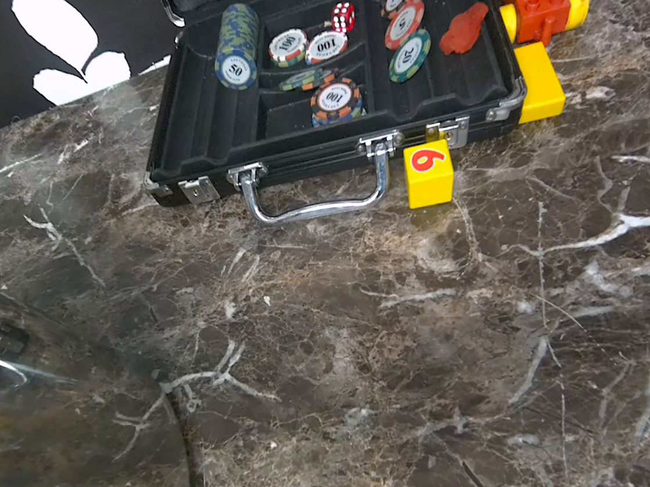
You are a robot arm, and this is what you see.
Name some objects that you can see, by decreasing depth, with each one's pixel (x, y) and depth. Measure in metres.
poker chip: [287, 49], 0.365 m
red dice: [343, 17], 0.350 m
poker chip: [327, 44], 0.350 m
poker chip: [309, 79], 0.328 m
poker chip: [408, 59], 0.297 m
poker chip: [341, 99], 0.295 m
red plastic piece: [464, 31], 0.292 m
yellow block: [545, 97], 0.255 m
yellow block: [429, 170], 0.250 m

